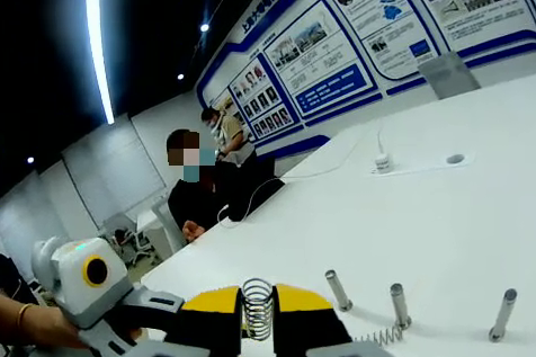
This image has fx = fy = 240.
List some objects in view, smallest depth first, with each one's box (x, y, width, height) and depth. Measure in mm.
silver metal pin: [391, 283, 21, 47]; 156 mm
silver metal pin: [325, 269, 29, 42]; 223 mm
white plug: [375, 127, 18, 46]; 471 mm
white chair: [151, 195, 35, 58]; 1355 mm
blue white wall poster: [265, 0, 109, 117]; 2370 mm
blue white wall poster: [230, 59, 64, 80]; 3495 mm
white chair: [101, 213, 53, 52]; 3787 mm

